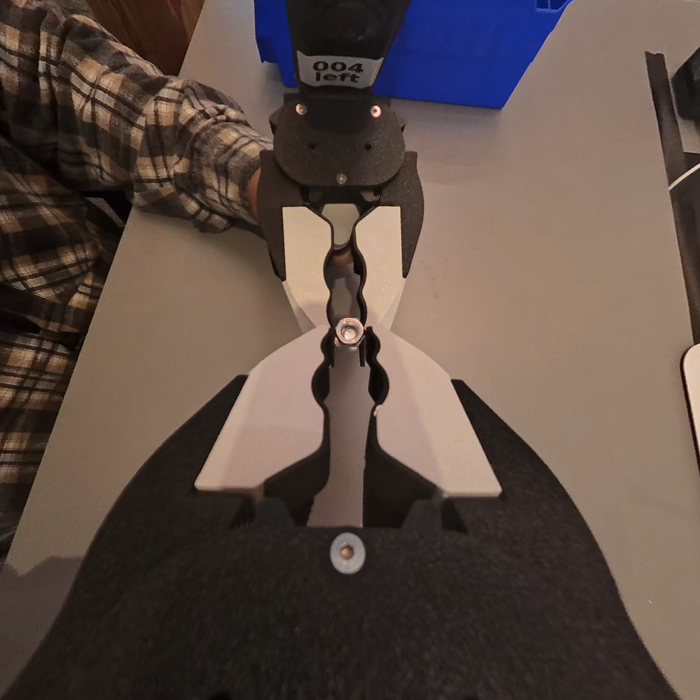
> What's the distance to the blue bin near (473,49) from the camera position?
Depth: 11.5 in.
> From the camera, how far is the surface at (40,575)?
9.0 in from the camera.
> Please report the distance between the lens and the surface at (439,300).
The camera is 11.5 in from the surface at (439,300).
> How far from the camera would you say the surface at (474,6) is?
Maybe 10.2 in.
